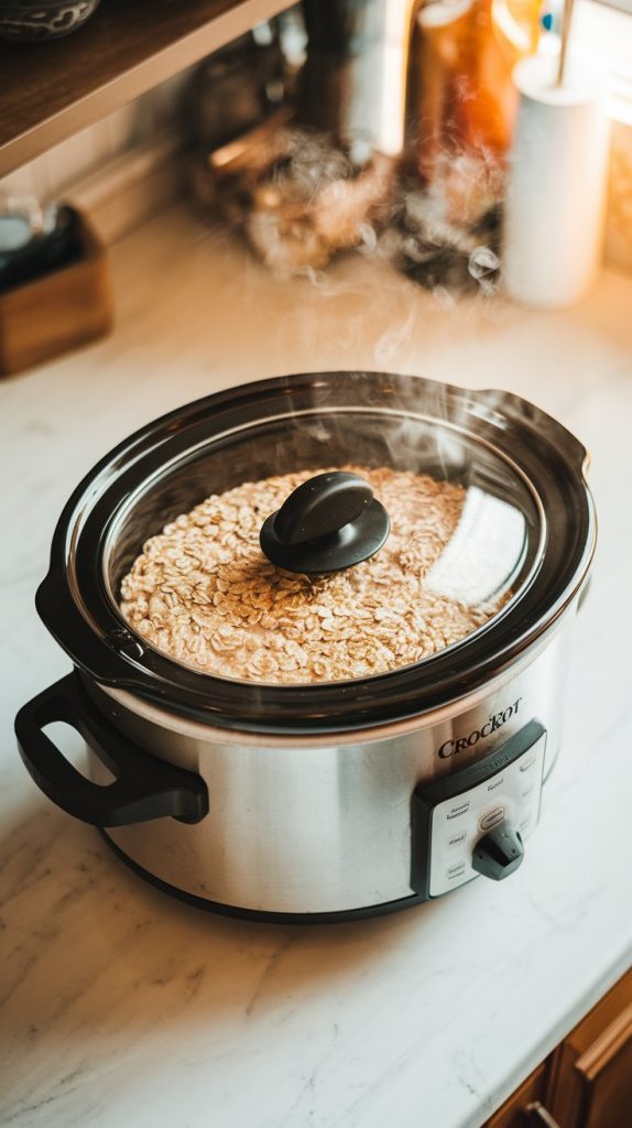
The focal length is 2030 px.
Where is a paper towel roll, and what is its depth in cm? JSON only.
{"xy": [555, 184], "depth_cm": 170.9}
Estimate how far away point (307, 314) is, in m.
1.826
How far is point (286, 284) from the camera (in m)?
1.854
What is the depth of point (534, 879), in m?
1.340
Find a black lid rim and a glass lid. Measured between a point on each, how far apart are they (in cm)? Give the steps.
Black lid rim: pixel (311, 702), depth ~ 117.8 cm
Glass lid: pixel (322, 553), depth ~ 126.2 cm
Gap in the image plane ~ 8.7 cm
Depth gap = 126.2 - 117.8 = 8.4 cm
Distance = sqrt(gap in the image plane**2 + depth gap**2) = sqrt(8.7**2 + 8.4**2) = 12.1 cm
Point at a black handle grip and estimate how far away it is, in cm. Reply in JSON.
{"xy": [115, 751], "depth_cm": 123.9}
